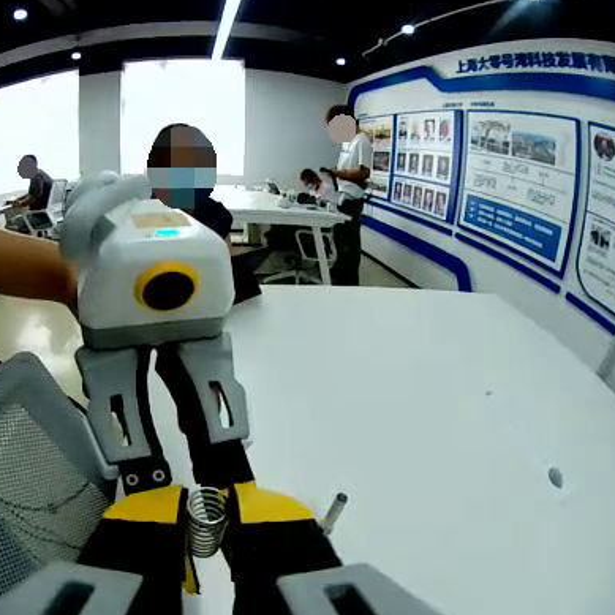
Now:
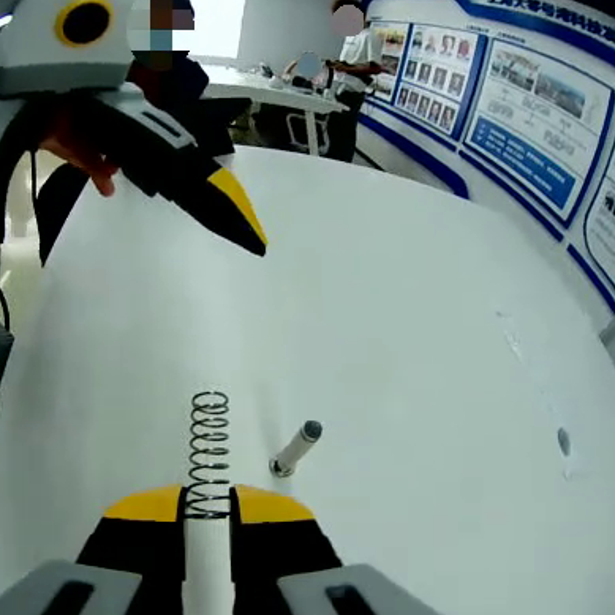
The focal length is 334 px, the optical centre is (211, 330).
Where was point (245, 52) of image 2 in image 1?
[250, 167]
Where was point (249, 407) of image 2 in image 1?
[300, 495]
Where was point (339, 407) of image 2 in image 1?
[361, 488]
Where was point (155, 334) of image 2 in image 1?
hidden
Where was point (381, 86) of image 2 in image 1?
[377, 184]
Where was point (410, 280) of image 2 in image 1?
[410, 386]
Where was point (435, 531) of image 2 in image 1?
[441, 559]
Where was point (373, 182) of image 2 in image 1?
[378, 301]
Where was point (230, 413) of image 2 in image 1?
hidden
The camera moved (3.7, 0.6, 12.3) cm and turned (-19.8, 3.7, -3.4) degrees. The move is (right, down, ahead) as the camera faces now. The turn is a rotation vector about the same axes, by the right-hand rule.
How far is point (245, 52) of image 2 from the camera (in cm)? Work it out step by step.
Match in image 1: (250, 167)
Lens distortion: too large to triangulate
Estimated depth ≈ 310.5 cm
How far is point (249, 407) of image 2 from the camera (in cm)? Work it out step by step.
Match in image 1: (300, 495)
Lens distortion: too large to triangulate
Estimated depth ≈ 23.3 cm
